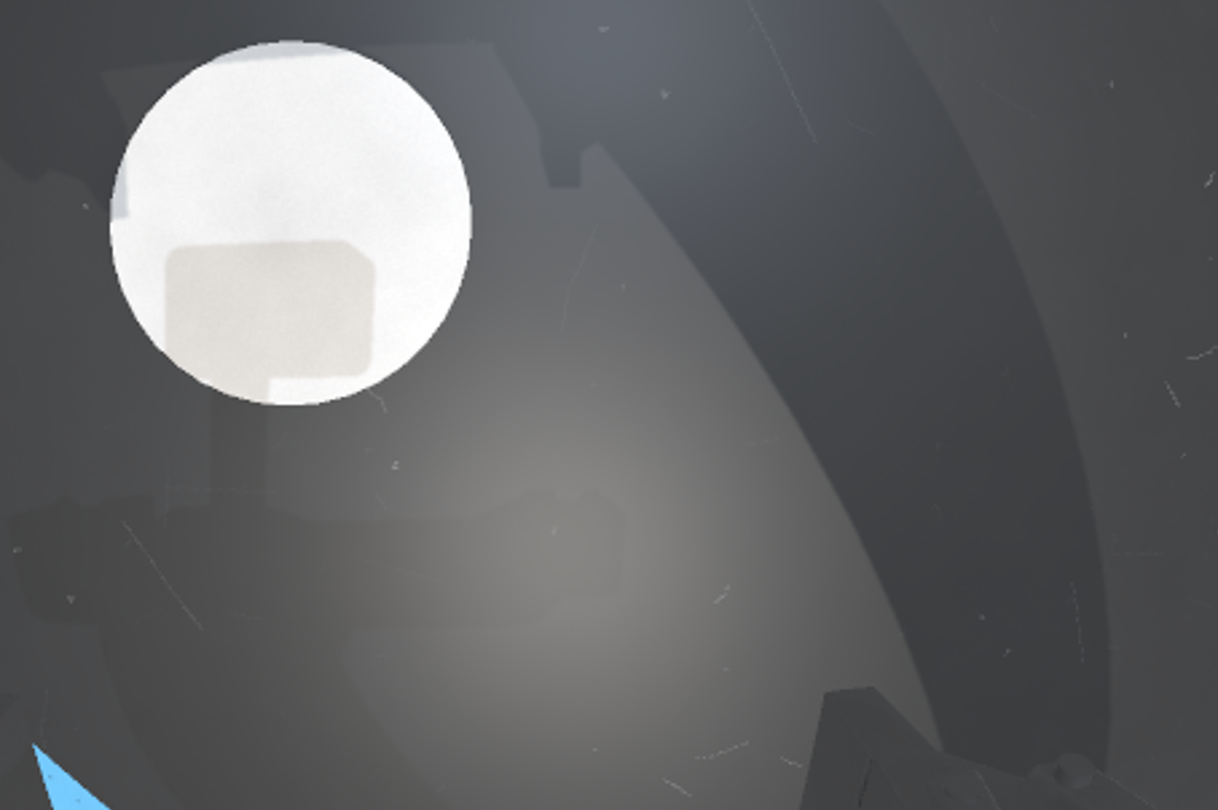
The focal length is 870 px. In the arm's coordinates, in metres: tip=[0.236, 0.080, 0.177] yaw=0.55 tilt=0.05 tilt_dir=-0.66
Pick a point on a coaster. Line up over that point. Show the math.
Coaster: pixel (291, 223)
Where the gripper would land: (432, 426)
Offset right in the picture ≈ -0.034 m
Offset up in the picture ≈ 0.056 m
Picture right, in the arm's axes = (cos(yaw), sin(yaw)) = (cos(0.55), sin(0.55)) = (0.853, 0.523)
Picture up, in the arm's axes = (-sin(yaw), cos(yaw)) = (-0.523, 0.853)
Move = offset right * picture right + offset up * picture up = -0.034 * (0.853, 0.523) + 0.056 * (-0.523, 0.853) = (-0.058, 0.030) m
Goal = tip + move = (0.236, 0.080) + (-0.058, 0.030) = (0.178, 0.110) m
Distance to move = sqrt((-0.058)^2 + 0.030^2) = 0.065 m
Lined up before moving (within 0.02 m)? 0.065 >= 0.02, so no
